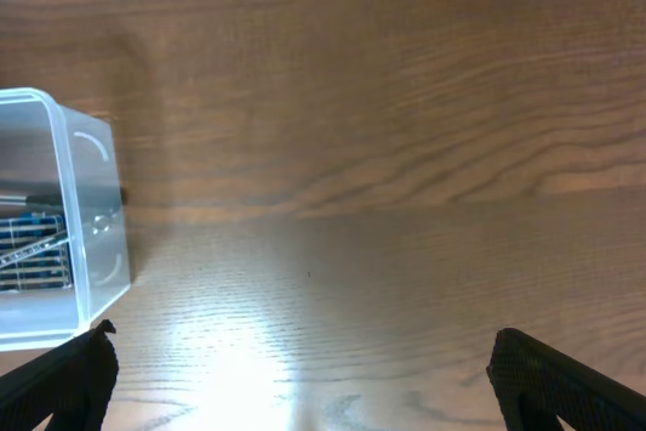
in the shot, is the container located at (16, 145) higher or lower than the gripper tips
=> Higher.
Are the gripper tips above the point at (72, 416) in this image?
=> Yes.
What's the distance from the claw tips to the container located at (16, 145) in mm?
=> 398 millimeters.
